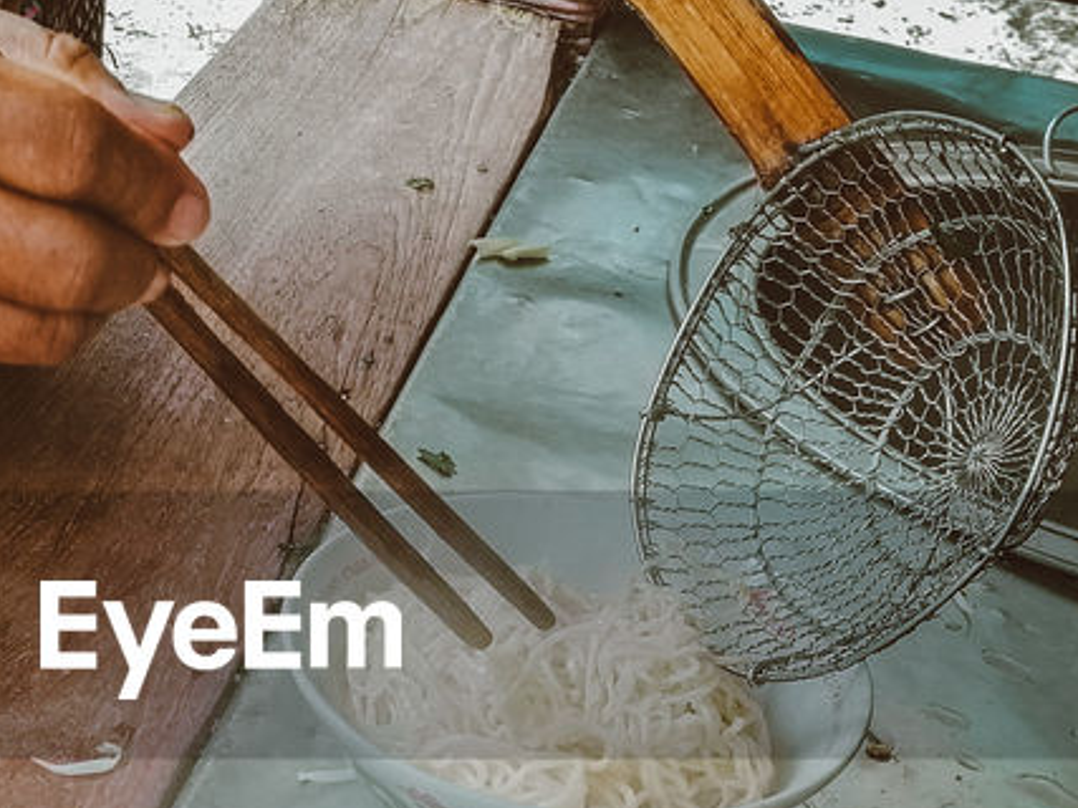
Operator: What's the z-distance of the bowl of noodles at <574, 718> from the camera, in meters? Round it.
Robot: Its depth is about 0.73 meters.
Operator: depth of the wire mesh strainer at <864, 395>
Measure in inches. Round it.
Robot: Estimated at 30 inches.
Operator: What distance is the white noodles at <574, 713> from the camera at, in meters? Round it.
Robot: It's roughly 0.73 meters from the lens.
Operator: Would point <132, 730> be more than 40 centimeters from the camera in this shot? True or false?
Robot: true
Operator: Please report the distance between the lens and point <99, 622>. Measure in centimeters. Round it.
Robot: About 80 centimeters from the camera.
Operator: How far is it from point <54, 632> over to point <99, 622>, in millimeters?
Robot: I get 16 millimeters.
